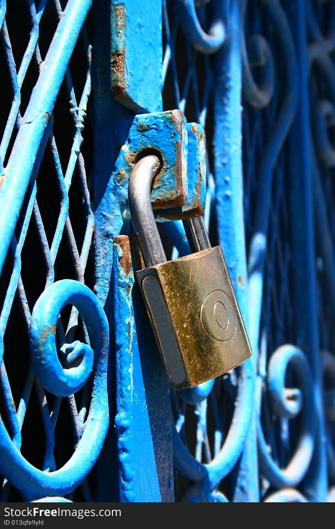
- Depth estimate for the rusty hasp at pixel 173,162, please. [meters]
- 0.295 m
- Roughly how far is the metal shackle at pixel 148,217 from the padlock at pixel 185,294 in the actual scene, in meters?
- 0.029 m
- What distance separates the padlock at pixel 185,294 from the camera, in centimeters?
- 27.8 cm
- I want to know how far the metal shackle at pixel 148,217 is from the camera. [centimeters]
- 28.4 cm
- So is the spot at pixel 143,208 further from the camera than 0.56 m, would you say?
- No
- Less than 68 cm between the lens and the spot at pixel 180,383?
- Yes
